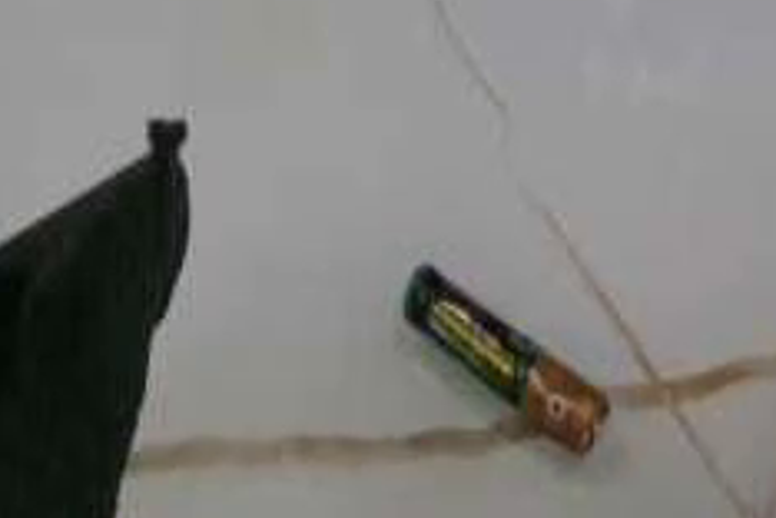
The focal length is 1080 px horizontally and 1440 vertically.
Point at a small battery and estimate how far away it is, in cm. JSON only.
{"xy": [505, 363], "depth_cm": 20.3}
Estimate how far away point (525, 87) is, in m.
0.256
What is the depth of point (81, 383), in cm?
9.1
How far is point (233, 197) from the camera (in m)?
0.238
